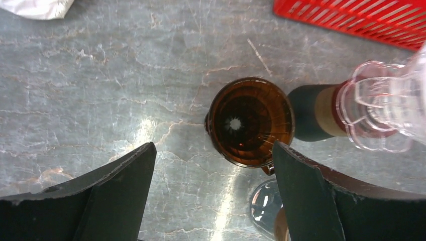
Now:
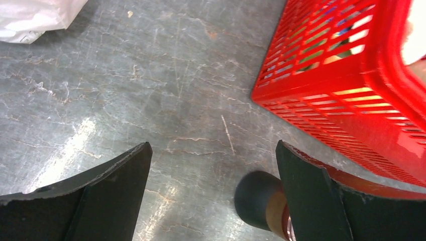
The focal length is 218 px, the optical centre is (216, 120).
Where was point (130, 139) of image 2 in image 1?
[167, 81]
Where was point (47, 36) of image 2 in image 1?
[74, 10]
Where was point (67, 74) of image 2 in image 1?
[99, 37]
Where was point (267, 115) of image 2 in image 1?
[297, 27]
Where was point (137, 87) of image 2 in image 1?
[159, 33]
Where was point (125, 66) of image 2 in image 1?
[144, 16]
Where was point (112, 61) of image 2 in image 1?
[131, 15]
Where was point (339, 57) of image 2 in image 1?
out of view
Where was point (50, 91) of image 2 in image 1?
[91, 55]
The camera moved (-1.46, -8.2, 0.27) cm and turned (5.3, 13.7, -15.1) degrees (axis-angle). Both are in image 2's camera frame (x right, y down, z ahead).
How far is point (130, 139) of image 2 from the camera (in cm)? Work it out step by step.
Same point in image 1: (167, 81)
Lens distortion: small
Corrected for the turn = (167, 81) rotated by (-5.3, -13.7, 15.1) degrees = (120, 80)
Disparity in y = 80 - 139 = -59 px
Pixels from centre = 80 - 120 = -40 px
Depth = (focal length × move down - pixels from centre × move ahead) / disparity = (218 × (-8.2) - (-40) × 0.27) / (-59) = (-1787.6 - (-10.8)) / (-59) = -1776.8 / (-59) = 30.1 cm
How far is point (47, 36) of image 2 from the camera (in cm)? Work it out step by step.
Same point in image 1: (74, 10)
Lens distortion: small
Corrected for the turn = (74, 10) rotated by (-5.3, -13.7, 15.1) degrees = (36, -28)
Disparity in y = -28 - 36 = -64 px
Pixels from centre = -28 - 120 = -148 px
Depth = (focal length × move down - pixels from centre × move ahead) / disparity = (218 × (-8.2) - (-148) × 0.27) / (-64) = (-1787.6 - (-39.96)) / (-64) = -1747.64 / (-64) = 27.3 cm
